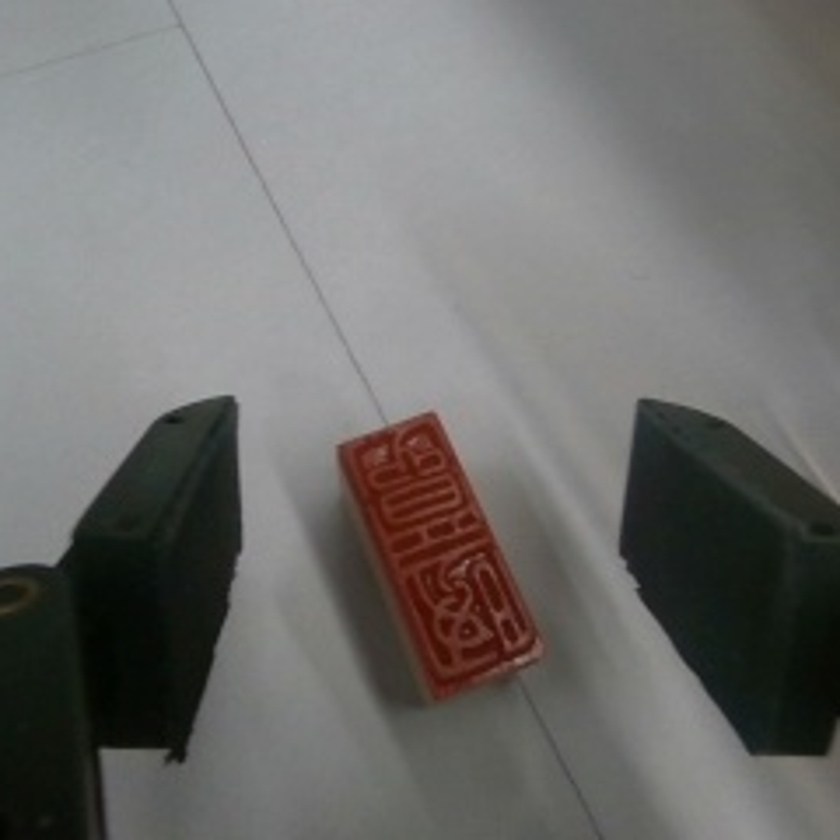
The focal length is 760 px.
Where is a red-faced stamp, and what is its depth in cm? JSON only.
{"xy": [435, 554], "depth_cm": 9.8}
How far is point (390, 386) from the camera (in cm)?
13.4
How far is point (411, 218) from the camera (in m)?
0.148
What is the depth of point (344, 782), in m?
0.108
